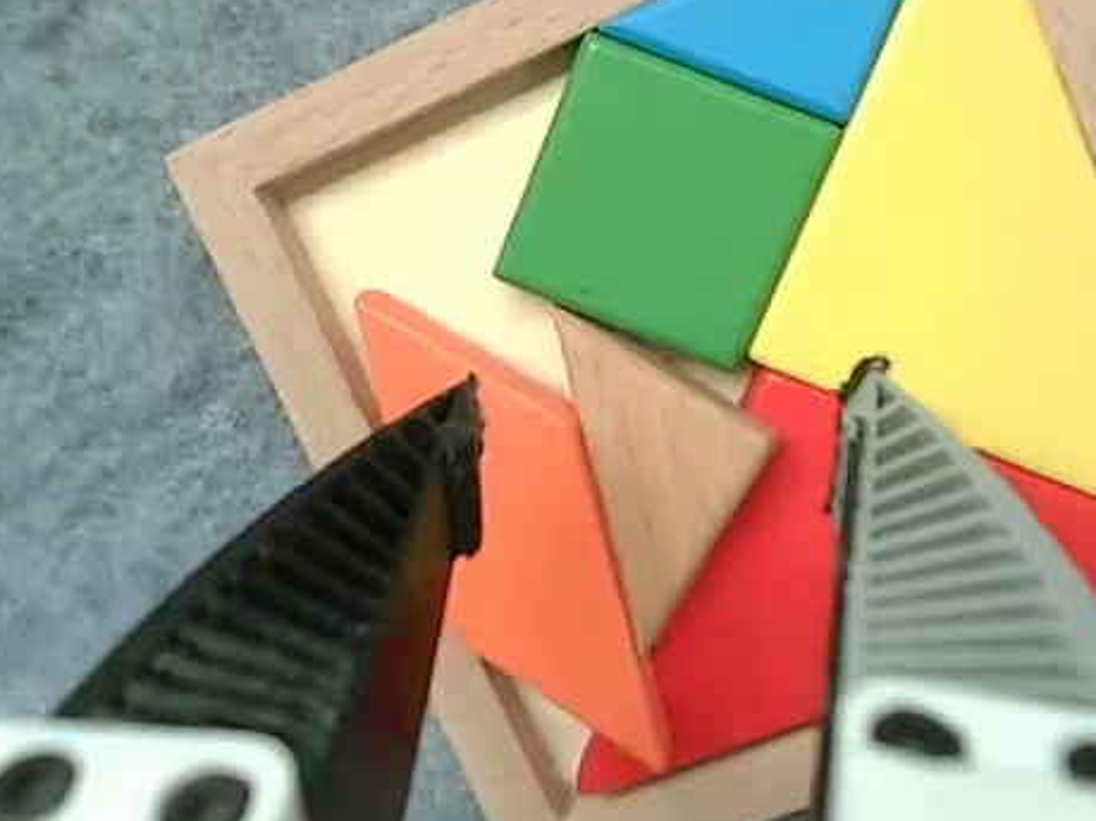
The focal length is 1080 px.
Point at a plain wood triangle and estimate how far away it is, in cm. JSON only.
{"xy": [662, 447], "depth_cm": 14.5}
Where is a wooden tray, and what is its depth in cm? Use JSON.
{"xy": [235, 194], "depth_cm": 14.8}
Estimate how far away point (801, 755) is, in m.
0.150
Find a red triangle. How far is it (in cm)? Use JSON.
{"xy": [784, 588], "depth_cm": 14.6}
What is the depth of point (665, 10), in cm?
13.8
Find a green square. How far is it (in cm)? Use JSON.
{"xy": [672, 194], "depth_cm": 14.0}
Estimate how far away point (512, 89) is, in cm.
14.9
